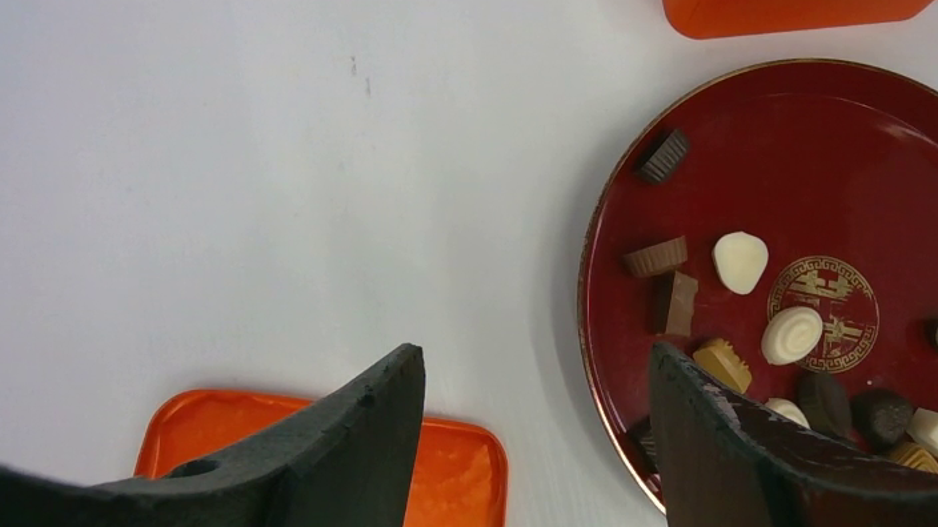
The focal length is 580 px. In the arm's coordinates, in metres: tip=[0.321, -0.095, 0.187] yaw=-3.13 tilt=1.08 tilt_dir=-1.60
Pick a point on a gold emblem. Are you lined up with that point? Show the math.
Gold emblem: pixel (824, 312)
Where the gripper would land if lowered vertically: (516, 374)
Error right in the image ≈ 0.181 m
Error up in the image ≈ 0.035 m
Image right, in the arm's axes = (cos(yaw), sin(yaw)) = (cos(-3.13), sin(-3.13)) = (-1.000, -0.012)
Image up, in the arm's axes = (-sin(yaw), cos(yaw)) = (0.012, -1.000)
Move = error right × image right + error up × image up = 0.181 × (-1.000, -0.012) + 0.035 × (0.012, -1.000) = (-0.181, -0.037) m
New position = tip + move = (0.321, -0.095) + (-0.181, -0.037) = (0.140, -0.132) m
Length of the move = √((-0.181)² + (-0.037)²) = 0.185 m
Lined up (within 0.02 m)? 0.185 ≥ 0.02, so no
